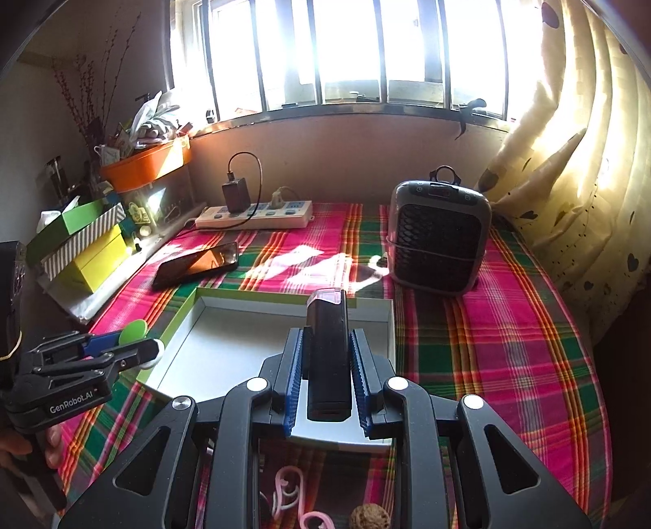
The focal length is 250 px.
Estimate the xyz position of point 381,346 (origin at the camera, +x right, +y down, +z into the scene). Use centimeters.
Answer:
(5.8, 7.4, 24.3)

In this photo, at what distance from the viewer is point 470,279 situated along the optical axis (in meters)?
0.25

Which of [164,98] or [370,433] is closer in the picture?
[370,433]

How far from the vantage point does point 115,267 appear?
42.4 cm

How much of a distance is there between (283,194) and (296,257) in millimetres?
195

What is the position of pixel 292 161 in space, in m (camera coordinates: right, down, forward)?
(-0.073, -0.259, 0.541)

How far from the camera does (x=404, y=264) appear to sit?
0.28 metres

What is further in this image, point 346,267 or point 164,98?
point 164,98

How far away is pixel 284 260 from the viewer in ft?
1.24

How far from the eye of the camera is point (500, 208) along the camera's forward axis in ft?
1.32

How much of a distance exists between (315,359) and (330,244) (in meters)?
0.31

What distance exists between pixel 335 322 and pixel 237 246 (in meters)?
0.33

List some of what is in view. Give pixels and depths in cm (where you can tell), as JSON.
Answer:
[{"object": "walnut", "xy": [368, 517]}, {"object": "small heater", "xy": [438, 240], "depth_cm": 24.8}]

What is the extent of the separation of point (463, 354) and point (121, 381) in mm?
401

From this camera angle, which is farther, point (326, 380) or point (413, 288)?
point (413, 288)

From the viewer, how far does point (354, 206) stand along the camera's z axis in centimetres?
51.8

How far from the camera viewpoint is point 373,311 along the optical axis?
0.849 ft

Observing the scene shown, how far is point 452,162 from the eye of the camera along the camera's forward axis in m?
0.44
